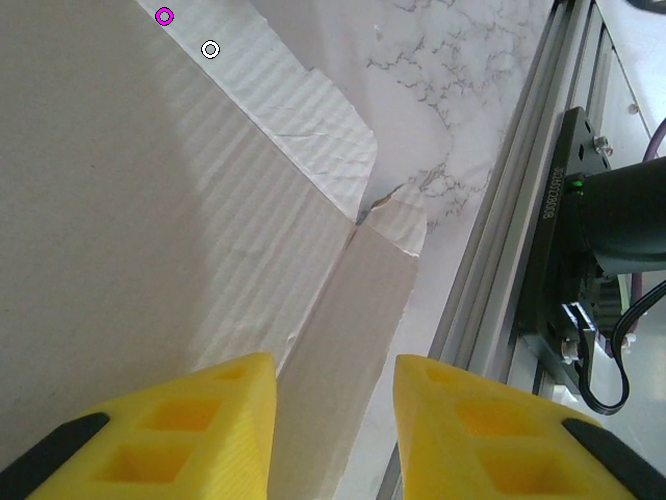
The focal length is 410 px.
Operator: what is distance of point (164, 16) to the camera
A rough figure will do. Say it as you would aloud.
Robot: four inches
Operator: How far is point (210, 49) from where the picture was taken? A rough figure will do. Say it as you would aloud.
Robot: four inches
